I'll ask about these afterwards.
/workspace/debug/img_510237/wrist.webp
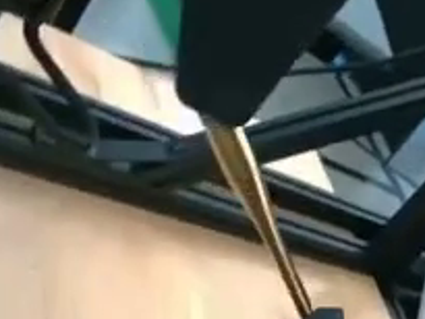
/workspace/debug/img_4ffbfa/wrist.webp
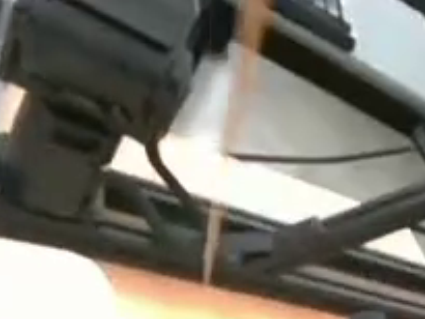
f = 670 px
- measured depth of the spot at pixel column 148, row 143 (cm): 42.6
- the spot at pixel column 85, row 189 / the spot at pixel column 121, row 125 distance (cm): 4.8
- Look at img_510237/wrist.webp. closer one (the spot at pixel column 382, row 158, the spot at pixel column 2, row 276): spot at pixel column 2, row 276
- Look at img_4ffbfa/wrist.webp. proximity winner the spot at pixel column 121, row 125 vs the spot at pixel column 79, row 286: spot at pixel column 79, row 286
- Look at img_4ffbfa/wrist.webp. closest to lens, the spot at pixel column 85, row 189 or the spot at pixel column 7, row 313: spot at pixel column 7, row 313
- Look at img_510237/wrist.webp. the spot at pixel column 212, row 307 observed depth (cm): 42.2
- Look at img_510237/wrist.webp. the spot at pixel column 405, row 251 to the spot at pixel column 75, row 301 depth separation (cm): 16.8
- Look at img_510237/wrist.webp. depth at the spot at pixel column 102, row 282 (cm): 39.0
